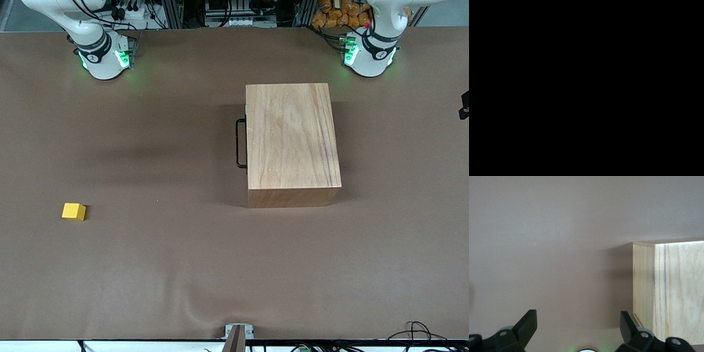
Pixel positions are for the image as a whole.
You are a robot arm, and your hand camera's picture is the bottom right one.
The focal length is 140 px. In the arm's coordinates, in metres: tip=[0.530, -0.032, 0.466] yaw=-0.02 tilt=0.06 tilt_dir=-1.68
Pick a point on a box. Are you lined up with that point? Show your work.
Box: at (674, 293)
Where the gripper would land: (586, 263)
Offset right in the picture: about 0.275 m
Offset up in the picture: about -0.071 m
Picture right, in the arm's axes = (cos(yaw), sin(yaw)) = (cos(-0.02), sin(-0.02)) = (1.000, -0.020)
Picture up, in the arm's axes = (-sin(yaw), cos(yaw)) = (0.020, 1.000)
Move = offset right * picture right + offset up * picture up = 0.275 * (1.000, -0.020) + (-0.071) * (0.020, 1.000) = (0.274, -0.076) m
Goal = tip + move = (0.530, -0.032) + (0.274, -0.076) = (0.804, -0.108) m
Length of the move = sqrt(0.274^2 + (-0.076)^2) = 0.284 m
Lined up (within 0.02 m)? 0.284 >= 0.02, so no
